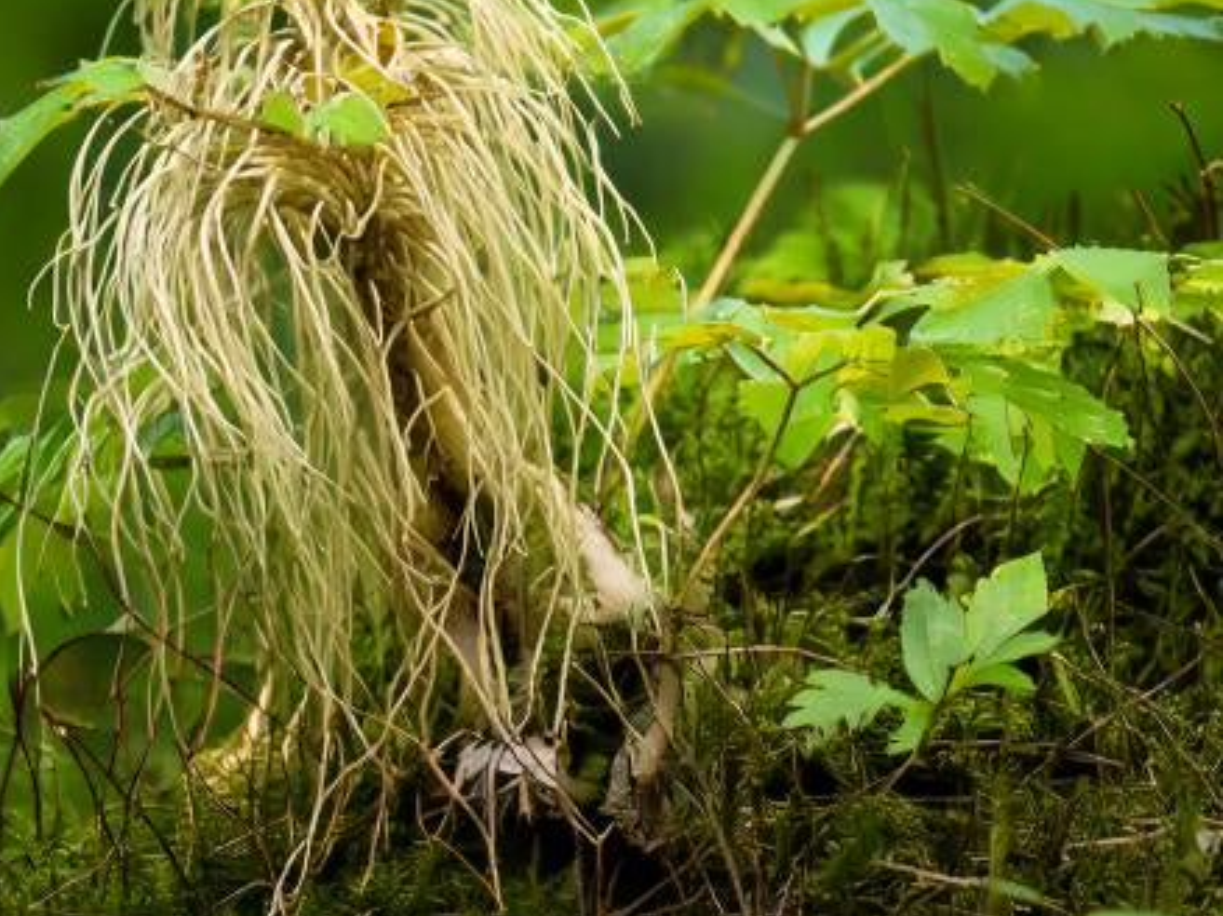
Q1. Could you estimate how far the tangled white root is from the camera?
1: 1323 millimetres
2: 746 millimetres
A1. 2

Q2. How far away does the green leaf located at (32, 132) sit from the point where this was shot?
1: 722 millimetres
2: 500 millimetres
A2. 1

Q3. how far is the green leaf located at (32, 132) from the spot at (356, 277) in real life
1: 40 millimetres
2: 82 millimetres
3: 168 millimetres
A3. 2

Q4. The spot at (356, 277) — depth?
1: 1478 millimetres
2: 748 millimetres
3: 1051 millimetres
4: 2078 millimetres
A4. 2

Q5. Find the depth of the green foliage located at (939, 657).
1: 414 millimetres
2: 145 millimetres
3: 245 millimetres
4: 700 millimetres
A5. 4

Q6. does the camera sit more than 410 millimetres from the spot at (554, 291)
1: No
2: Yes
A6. 2

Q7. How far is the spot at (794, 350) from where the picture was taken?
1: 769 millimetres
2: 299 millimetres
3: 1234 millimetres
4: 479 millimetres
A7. 1

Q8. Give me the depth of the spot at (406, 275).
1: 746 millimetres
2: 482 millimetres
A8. 1

